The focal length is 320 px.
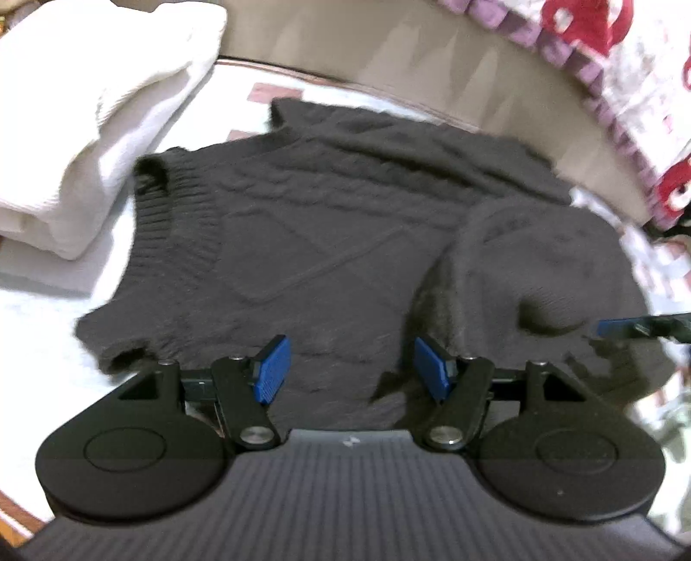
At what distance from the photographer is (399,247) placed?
263 millimetres

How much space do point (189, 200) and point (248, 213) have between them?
0.160 ft

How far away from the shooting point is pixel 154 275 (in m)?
0.187

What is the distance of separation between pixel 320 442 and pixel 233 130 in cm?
31.9

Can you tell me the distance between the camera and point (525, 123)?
1.528 ft

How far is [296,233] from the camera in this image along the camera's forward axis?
240mm

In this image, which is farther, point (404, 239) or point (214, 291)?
point (404, 239)

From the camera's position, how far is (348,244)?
0.249 meters

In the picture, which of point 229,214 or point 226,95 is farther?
point 226,95

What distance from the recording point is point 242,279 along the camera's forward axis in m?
0.209

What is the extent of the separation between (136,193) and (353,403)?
221 mm

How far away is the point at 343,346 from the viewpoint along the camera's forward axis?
20.2 centimetres

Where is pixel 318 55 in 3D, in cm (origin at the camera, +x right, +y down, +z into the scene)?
(-4.1, -32.2, 40.3)

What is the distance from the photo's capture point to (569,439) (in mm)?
51

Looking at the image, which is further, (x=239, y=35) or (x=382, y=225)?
(x=239, y=35)

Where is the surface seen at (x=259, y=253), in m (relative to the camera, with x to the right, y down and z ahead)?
(-0.061, -0.012, 0.222)

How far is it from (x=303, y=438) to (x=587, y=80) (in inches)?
23.33
